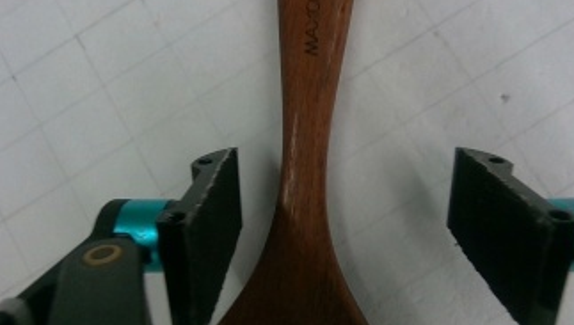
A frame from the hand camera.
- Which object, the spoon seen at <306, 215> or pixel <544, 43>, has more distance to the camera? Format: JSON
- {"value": "pixel <544, 43>"}
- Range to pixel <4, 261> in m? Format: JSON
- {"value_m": 0.123}
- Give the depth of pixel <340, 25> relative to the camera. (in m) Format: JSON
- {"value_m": 0.090}
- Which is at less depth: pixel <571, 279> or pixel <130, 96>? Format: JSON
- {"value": "pixel <571, 279>"}
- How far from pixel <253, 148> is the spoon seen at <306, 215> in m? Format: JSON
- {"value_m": 0.036}
